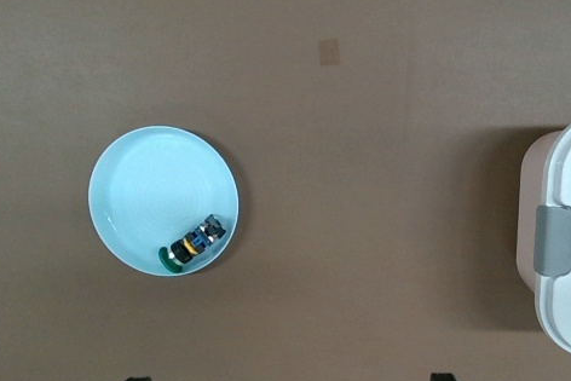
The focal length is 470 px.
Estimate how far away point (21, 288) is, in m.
0.615
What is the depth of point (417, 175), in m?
0.567
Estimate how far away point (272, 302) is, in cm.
60.2
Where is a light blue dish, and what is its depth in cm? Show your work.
Position in the image: (160, 179)
Edge pixels: (88, 201), (237, 201)
Apparent size = 237 - 88 = 149 px
Real size ≈ 18.6 cm
Depth = focal length × real size / apparent size = 470 × 18.6 / 149 = 58.7 cm
